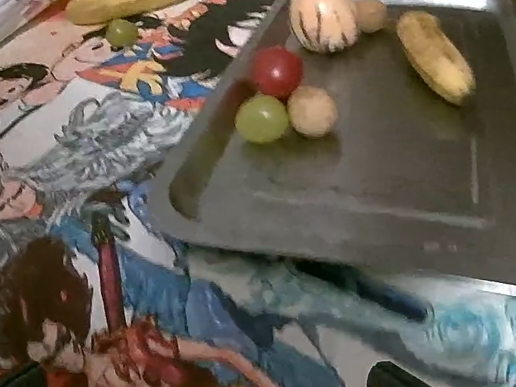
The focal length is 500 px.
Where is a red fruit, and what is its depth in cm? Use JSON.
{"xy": [276, 75], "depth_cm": 27.4}
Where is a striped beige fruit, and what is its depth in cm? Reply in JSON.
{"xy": [324, 24], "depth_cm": 29.3}
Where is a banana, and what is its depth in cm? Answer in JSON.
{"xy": [434, 57], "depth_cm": 24.0}
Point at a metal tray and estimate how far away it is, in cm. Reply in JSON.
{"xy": [416, 183], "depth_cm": 21.8}
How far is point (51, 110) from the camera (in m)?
0.321
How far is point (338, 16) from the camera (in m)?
0.290
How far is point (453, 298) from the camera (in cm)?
17.4
